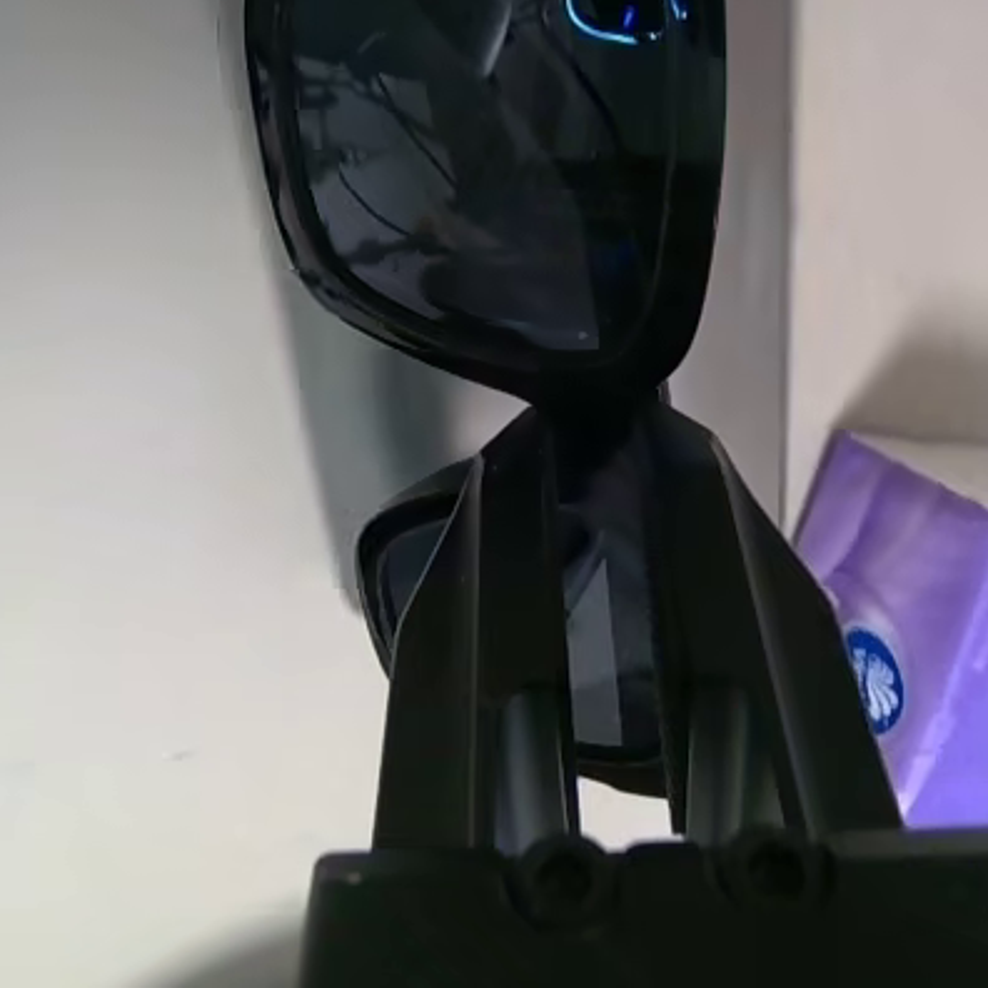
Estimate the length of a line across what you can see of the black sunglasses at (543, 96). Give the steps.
True span ≈ 5.7 cm
Endpoints: (250, 96), (724, 96)
Span in the image = 724 − 250 = 474 px
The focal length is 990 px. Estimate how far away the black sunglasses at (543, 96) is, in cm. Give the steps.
Distance from the camera = focal length × true span / span in the image = 990 × 5.7 / 474 = 11.9 cm
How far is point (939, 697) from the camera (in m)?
0.248
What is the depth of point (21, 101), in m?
0.152
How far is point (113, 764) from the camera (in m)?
0.200
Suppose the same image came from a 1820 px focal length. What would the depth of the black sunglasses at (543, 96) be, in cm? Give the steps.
Distance from the camera = focal length × true span / span in the image = 1820 × 5.7 / 474 = 21.9 cm
